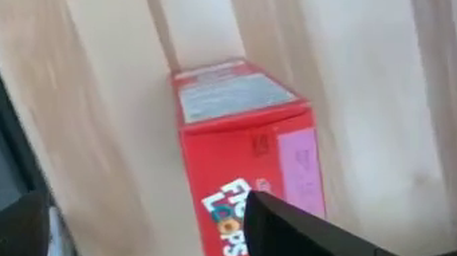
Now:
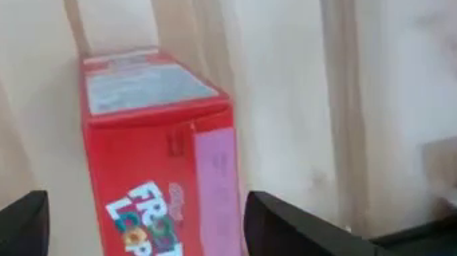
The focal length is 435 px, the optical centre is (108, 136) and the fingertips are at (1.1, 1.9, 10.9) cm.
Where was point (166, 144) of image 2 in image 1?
[252, 145]
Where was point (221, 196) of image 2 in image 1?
[306, 190]
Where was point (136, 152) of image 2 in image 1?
[225, 153]
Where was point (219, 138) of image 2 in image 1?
[300, 138]
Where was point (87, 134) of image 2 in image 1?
[183, 140]
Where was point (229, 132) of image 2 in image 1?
[310, 132]
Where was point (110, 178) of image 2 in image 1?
[204, 177]
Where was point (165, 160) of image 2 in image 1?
[252, 159]
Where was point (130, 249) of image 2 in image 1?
[225, 238]
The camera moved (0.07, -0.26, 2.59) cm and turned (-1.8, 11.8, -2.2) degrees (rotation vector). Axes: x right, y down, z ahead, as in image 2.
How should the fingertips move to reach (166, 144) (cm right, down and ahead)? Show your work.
In image 1: (252, 145)
Lens distortion: small
With the camera's turn undone = (252, 145) rotated by (1.8, -11.8, 2.2) degrees = (158, 135)
Disparity in y = 135 − 144 = -9 px, too small to triangulate
Depth by eye ≈ 12.0 cm
Right of the camera = (x − centre x) × depth ÷ focal length = (166 − 108) × 12.0 ÷ 435 = 1.6 cm
Down from the camera = (y − centre y) × depth ÷ focal length = (144 − 136) × 12.0 ÷ 435 = 0.2 cm
Offset = (right, down, depth) − fingertips = (1.6, 0.2, 12.0) − (1.1, 1.9, 10.9) = (0.5, -1.7, 1.1) cm
If I closed now, would that point be between the fingertips? no
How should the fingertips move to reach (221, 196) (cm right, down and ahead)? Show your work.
In image 1: (306, 190)
Lens distortion: small
With the camera's turn undone = (306, 190) rotated by (1.8, -11.8, 2.2) degrees = (204, 178)
Disparity in y = 178 − 196 = -18 px
Pixels from centre = 178 − 136 = 42 px
Depth = (focal length × move down − pixels from centre × move ahead) ÷ disparity = (435 × (-0.26) − 42 × 2.59) ÷ (-18) = (-113.1 − 108.78) ÷ (-18) = -221.88 ÷ (-18) = 12.3 cm
Right of the camera = (x − centre x) × depth ÷ focal length = (221 − 108) × 12.3 ÷ 435 = 3.2 cm
Down from the camera = (y − centre y) × depth ÷ focal length = (196 − 136) × 12.3 ÷ 435 = 1.7 cm
Offset = (right, down, depth) − fingertips = (3.2, 1.7, 12.3) − (1.1, 1.9, 10.9) = (2.1, -0.2, 1.4) cm
If I closed now, would that point be between the fingertips? maybe
